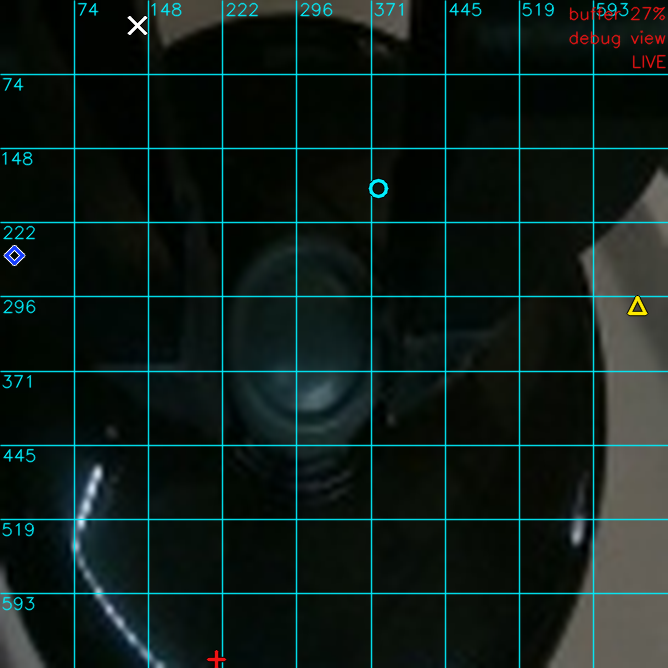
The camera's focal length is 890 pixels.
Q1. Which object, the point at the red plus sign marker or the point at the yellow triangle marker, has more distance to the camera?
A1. point at the yellow triangle marker

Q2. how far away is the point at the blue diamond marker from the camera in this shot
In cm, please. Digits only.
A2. 9.2

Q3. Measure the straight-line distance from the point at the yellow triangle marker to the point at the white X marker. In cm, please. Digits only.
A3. 10.2

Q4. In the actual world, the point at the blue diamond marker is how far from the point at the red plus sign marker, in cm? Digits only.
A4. 6.1

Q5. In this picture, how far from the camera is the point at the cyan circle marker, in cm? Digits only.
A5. 14.8

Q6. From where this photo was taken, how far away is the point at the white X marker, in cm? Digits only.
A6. 11.2

